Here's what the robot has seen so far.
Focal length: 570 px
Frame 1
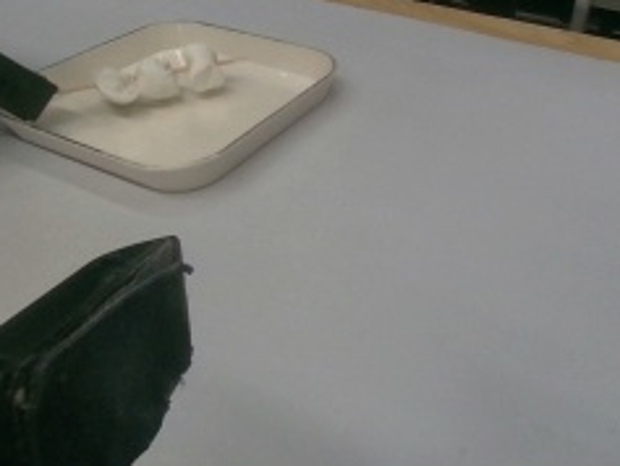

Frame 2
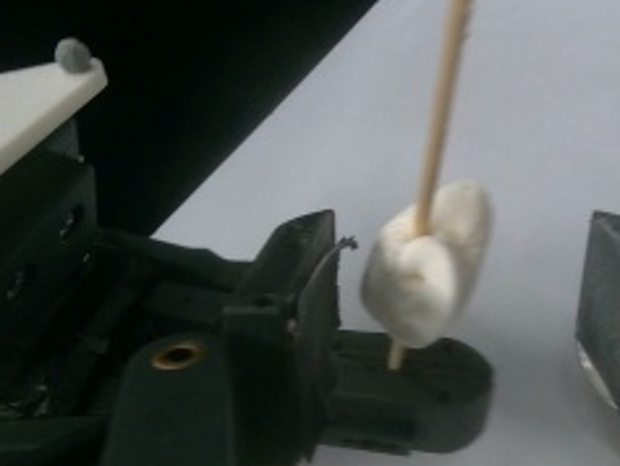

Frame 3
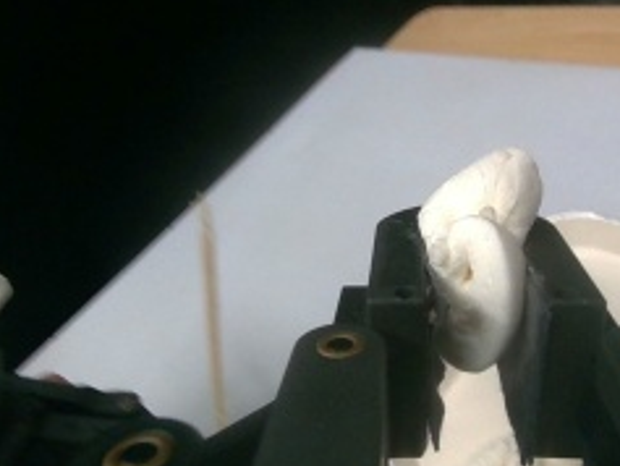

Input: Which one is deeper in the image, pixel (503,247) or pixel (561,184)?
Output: pixel (561,184)
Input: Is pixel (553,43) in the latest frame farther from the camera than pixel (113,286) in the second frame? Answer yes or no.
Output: yes
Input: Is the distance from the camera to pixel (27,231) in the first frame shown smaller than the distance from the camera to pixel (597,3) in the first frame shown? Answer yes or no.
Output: yes
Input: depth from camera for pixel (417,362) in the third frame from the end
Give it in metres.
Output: 0.197
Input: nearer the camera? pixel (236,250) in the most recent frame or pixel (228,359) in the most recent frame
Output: pixel (228,359) in the most recent frame
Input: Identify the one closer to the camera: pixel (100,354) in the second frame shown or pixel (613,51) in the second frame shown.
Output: pixel (100,354) in the second frame shown
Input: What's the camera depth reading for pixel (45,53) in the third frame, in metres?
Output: 0.969
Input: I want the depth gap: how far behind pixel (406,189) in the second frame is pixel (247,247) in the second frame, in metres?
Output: 0.068
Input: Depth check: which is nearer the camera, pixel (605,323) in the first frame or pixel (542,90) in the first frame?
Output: pixel (605,323) in the first frame
